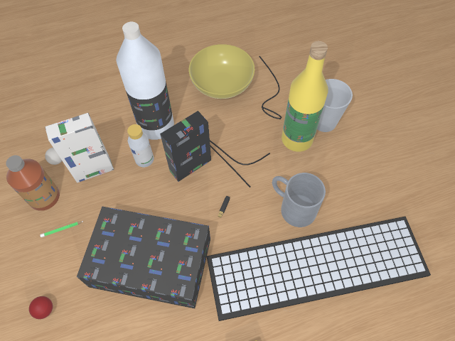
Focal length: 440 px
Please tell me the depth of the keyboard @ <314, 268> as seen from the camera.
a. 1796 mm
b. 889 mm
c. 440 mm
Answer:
b
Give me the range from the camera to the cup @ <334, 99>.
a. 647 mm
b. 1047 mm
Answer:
b
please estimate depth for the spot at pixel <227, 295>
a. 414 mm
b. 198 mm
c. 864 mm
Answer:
c
